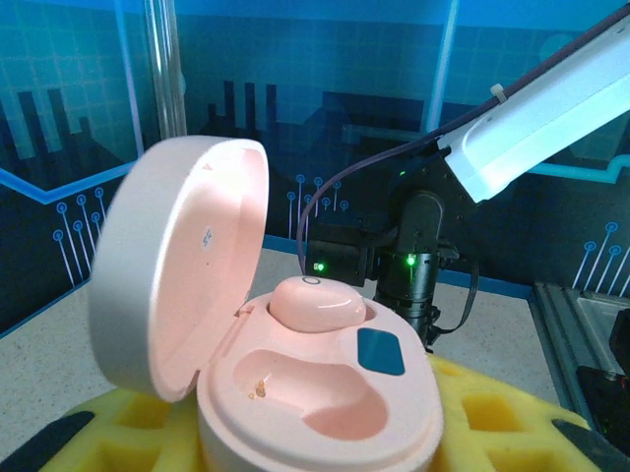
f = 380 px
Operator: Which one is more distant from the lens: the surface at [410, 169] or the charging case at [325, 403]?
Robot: The surface at [410, 169].
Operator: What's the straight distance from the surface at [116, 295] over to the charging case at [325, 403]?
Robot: 0.041 meters.
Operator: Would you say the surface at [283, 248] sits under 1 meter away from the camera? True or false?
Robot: True.
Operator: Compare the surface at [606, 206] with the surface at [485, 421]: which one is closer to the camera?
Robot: The surface at [485, 421].
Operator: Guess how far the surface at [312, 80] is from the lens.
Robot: 0.662 meters.
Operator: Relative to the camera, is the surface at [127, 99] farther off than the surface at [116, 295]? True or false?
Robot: True.
